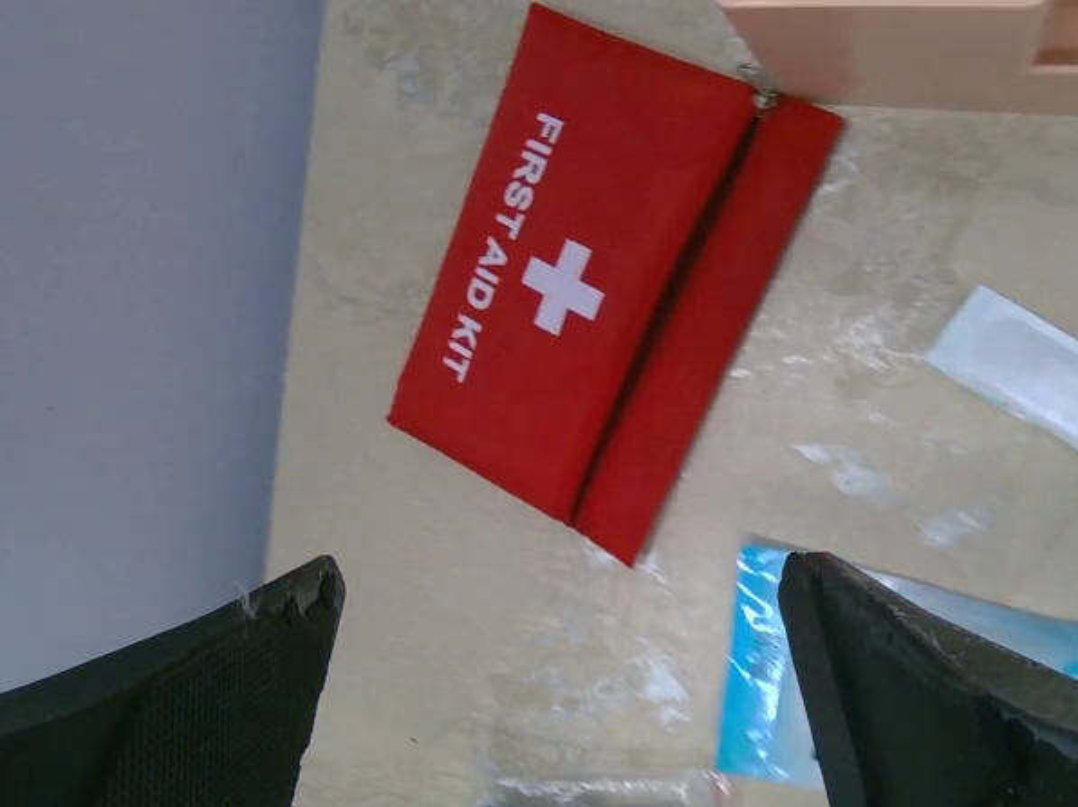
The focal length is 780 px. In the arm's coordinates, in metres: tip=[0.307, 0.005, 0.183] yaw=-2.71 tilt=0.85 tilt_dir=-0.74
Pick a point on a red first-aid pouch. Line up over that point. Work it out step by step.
Red first-aid pouch: pixel (647, 176)
Going straight down, the gripper lands at: (776, 479)
Gap right in the image: about -0.043 m
Gap up in the image: about 0.113 m
Image right, in the arm's axes = (cos(yaw), sin(yaw)) = (cos(-2.71), sin(-2.71)) = (-0.908, -0.418)
Image up, in the arm's axes = (-sin(yaw), cos(yaw)) = (0.418, -0.908)
Move = gap right * image right + gap up * image up = -0.043 * (-0.908, -0.418) + 0.113 * (0.418, -0.908) = (0.086, -0.085) m
Goal = tip + move = (0.307, 0.005) + (0.086, -0.085) = (0.393, -0.080) m
Distance to move = sqrt(0.086^2 + (-0.085)^2) = 0.121 m
Lined up to begin with (within 0.02 m)? 0.121 >= 0.02, so no
